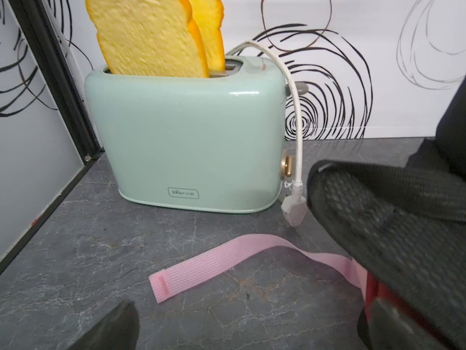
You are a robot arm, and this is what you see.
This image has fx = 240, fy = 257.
### Which way should I jog the tool to line it up with the pink strap at column 227, row 257, left or right?
Pretty sure it's left.

### How far ahead of the fingertips is the pink strap at column 227, row 257, measured along the gripper's pointing direction?
Looks like 0.133 m.

